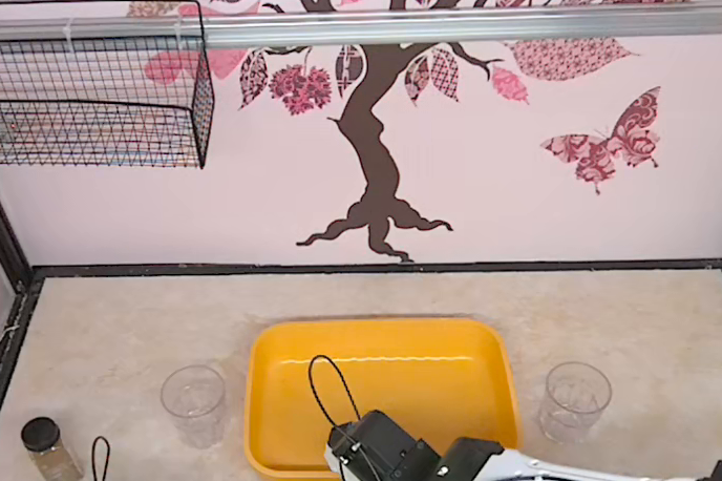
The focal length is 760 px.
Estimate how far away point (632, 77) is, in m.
1.035
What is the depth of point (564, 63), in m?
1.022
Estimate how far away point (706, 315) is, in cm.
118.2
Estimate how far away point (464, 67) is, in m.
1.020
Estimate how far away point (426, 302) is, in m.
1.200
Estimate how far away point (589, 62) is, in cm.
102.1
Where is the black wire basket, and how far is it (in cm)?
(146, 104), 81.7 cm
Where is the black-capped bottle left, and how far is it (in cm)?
(56, 465), 94.0 cm
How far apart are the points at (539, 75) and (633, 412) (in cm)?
48.2
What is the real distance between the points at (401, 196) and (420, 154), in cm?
8.2
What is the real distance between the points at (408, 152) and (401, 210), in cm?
10.3
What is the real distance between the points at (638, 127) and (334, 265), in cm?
50.8
